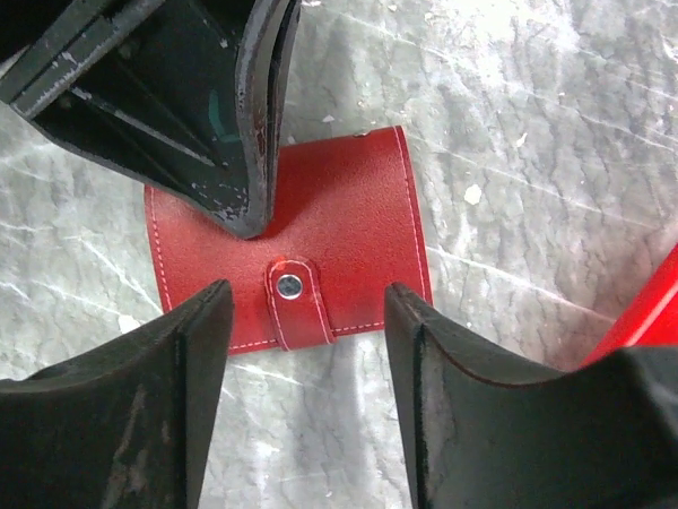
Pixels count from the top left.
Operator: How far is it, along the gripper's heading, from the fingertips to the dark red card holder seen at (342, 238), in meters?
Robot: The fingertips would draw level with the dark red card holder seen at (342, 238) after a forward move of 0.026 m.
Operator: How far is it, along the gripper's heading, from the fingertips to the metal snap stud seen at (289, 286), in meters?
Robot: The fingertips would draw level with the metal snap stud seen at (289, 286) after a forward move of 0.010 m.
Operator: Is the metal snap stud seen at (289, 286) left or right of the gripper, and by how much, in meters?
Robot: The sideways correction needed to align the end effector with the metal snap stud seen at (289, 286) is 0.010 m to the left.
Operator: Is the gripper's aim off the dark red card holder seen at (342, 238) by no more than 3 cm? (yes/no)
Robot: yes
